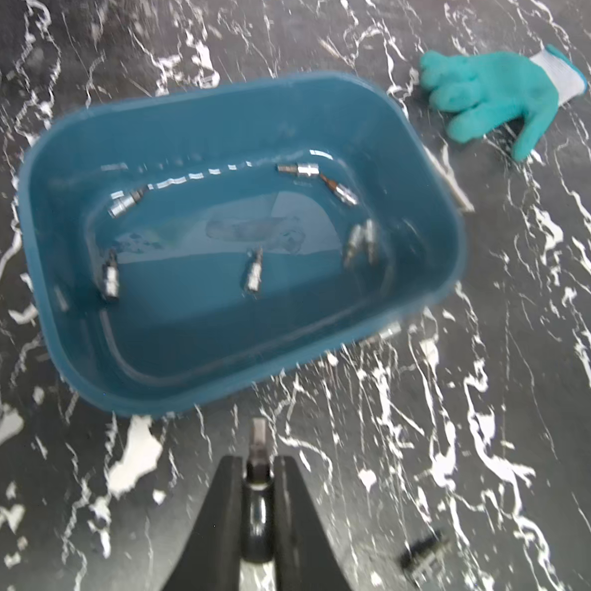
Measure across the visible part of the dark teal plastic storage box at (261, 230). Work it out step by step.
True size ~ 24.6 cm
Opposite edges: (32, 283), (444, 188)
Size in pixels = sqrt((444 - 32)**2 + (283 - 188)**2) = 423 px
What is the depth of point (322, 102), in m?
0.24
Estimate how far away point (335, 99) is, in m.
0.24
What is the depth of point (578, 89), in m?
0.38
